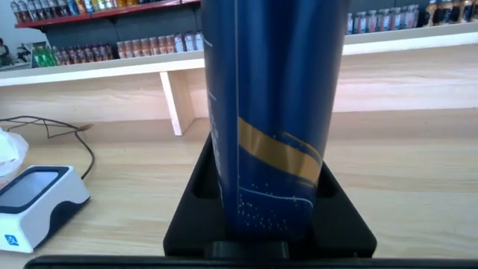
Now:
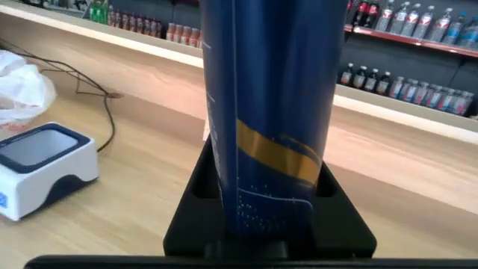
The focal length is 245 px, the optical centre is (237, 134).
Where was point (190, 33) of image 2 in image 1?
[140, 45]
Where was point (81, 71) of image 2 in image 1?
[44, 117]
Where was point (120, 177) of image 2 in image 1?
[110, 191]
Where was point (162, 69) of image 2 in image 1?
[118, 87]
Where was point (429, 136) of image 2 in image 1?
[362, 58]
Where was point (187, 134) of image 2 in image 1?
[161, 136]
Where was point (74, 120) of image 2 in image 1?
[55, 161]
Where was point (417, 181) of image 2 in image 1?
[370, 100]
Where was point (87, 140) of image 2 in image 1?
[67, 168]
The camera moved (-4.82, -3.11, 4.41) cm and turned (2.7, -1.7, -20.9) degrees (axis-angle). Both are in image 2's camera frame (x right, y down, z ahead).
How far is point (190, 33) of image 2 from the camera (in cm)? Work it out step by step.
In image 1: (140, 45)
Lens distortion: small
With the camera's turn undone = (140, 45) rotated by (-2.7, 1.7, 20.9) degrees = (185, 32)
Parallax in x = 185 - 190 = -5 px, too small to triangulate
Estimated depth ≈ 196.3 cm
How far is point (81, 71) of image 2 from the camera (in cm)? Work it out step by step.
In image 1: (44, 117)
Lens distortion: small
With the camera's turn undone = (44, 117) rotated by (-2.7, 1.7, 20.9) degrees = (73, 64)
Parallax in x = 73 - 81 = -8 px, too small to triangulate
Estimated depth ≈ 73.1 cm
